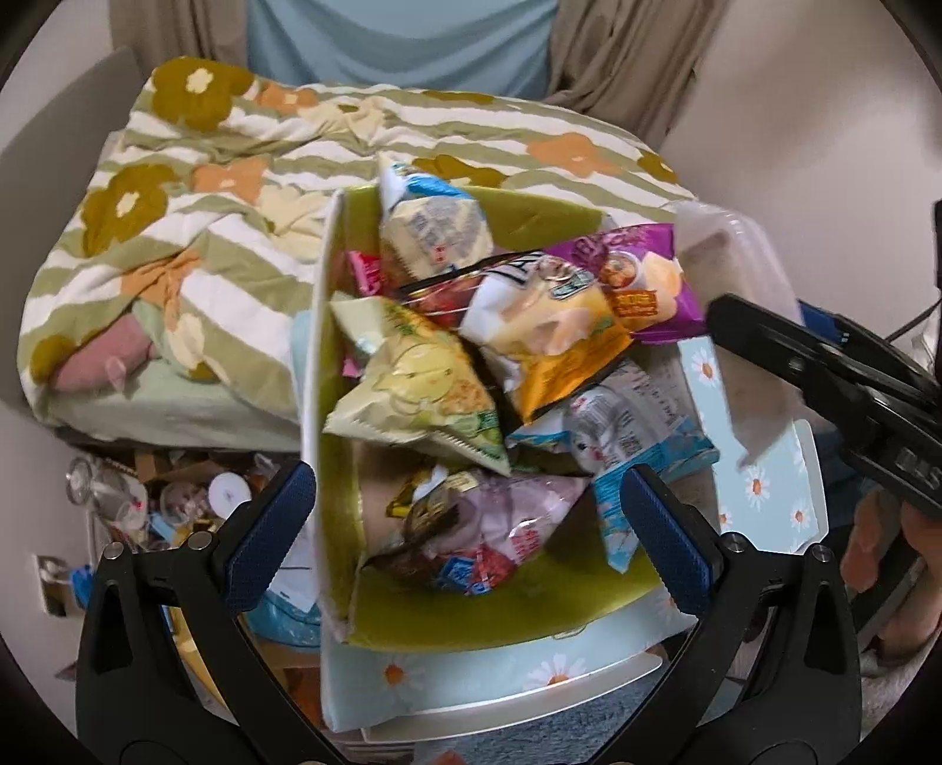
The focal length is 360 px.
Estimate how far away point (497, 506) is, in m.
0.182
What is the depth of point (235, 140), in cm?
62.9
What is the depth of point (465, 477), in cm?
18.9
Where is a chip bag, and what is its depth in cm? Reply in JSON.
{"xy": [420, 394], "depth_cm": 17.2}
